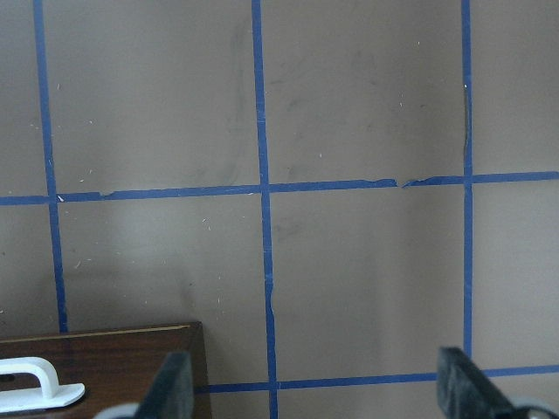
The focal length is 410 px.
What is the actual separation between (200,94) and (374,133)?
7.98 inches

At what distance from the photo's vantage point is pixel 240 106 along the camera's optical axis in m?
0.46

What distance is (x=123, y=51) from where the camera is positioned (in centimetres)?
45.2

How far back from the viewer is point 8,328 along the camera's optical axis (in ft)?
1.56

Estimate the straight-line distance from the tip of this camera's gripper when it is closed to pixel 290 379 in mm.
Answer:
359

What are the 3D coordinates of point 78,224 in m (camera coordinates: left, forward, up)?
(0.234, 0.467, -0.016)

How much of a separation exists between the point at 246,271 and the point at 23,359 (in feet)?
0.76

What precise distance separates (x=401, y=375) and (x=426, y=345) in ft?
0.16

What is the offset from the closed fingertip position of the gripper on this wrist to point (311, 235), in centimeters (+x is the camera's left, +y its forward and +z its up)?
(-2.4, 31.4, 3.0)

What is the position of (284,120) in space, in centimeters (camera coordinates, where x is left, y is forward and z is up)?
(-0.4, 46.2, 10.4)

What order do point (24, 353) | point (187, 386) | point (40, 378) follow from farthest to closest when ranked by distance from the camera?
point (24, 353)
point (40, 378)
point (187, 386)

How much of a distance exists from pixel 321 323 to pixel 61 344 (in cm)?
29.3

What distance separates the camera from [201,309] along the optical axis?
0.48 m

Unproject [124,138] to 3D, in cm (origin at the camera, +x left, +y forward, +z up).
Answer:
(17.7, 46.0, 8.3)

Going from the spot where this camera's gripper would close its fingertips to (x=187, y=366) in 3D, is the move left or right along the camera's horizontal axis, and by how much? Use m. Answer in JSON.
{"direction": "left", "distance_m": 0.045}

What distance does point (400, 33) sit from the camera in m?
0.46

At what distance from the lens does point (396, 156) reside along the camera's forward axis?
46.9 cm

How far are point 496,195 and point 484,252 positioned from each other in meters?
0.07

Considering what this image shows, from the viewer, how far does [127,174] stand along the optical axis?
46.4 centimetres

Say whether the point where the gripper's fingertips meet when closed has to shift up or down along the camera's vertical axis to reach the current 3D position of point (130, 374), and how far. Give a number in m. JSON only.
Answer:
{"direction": "down", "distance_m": 0.098}

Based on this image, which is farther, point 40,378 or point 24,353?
point 24,353

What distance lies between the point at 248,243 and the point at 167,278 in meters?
0.10

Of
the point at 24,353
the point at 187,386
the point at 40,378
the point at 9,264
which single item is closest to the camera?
the point at 187,386

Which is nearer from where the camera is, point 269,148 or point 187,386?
point 187,386

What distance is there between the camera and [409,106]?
464 millimetres

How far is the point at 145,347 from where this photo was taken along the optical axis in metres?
0.43
